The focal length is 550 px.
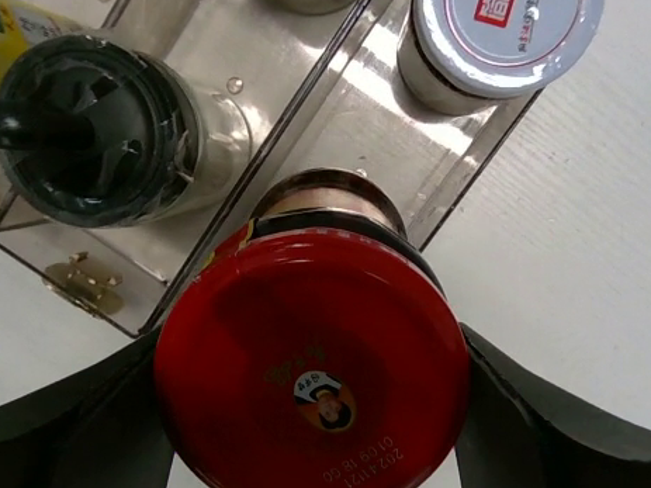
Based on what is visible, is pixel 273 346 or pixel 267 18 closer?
pixel 273 346

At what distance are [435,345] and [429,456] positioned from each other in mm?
26

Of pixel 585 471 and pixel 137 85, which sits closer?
pixel 585 471

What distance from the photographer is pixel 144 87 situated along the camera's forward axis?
0.179m

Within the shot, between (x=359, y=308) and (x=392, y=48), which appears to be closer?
(x=359, y=308)

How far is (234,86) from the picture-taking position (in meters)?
0.286

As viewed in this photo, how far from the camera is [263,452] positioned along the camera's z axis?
11.3 cm

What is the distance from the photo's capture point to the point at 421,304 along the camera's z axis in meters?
0.104

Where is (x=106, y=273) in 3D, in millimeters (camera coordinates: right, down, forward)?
(-109, 15, 276)

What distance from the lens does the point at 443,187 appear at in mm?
286

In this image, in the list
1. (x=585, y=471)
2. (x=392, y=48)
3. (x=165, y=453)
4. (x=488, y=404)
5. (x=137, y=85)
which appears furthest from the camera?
(x=392, y=48)

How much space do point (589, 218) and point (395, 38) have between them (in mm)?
136

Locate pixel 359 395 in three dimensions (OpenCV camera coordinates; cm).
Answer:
(0.7, 3.1, 10.9)

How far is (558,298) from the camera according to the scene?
291 millimetres

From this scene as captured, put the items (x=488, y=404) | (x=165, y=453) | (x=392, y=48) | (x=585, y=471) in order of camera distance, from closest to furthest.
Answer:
(x=585, y=471) < (x=488, y=404) < (x=165, y=453) < (x=392, y=48)

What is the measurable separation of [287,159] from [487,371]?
0.205 m

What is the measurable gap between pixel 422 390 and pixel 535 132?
0.210 m

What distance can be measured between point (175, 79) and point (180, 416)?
12.8cm

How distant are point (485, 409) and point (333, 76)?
214 millimetres

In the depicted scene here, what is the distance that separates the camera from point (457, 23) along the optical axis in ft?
0.598

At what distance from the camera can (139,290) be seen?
0.284 metres

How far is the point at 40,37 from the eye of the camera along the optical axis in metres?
0.216

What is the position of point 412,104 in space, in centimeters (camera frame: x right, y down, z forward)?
(4.4, -7.0, 28.1)
